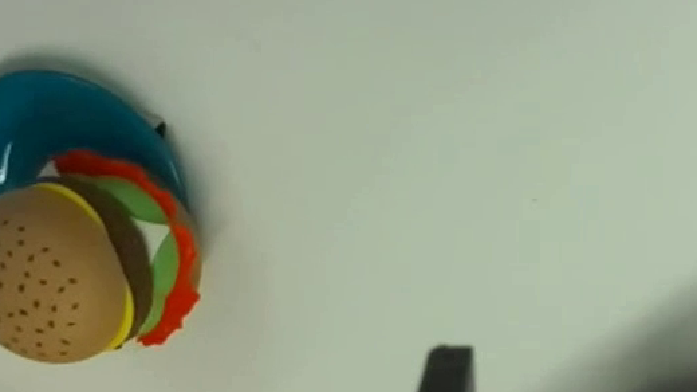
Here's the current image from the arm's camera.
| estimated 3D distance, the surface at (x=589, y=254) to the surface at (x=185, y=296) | 15.4 cm |
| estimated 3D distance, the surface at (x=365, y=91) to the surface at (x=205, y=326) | 13.3 cm |
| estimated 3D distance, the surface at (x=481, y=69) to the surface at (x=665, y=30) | 6.6 cm |
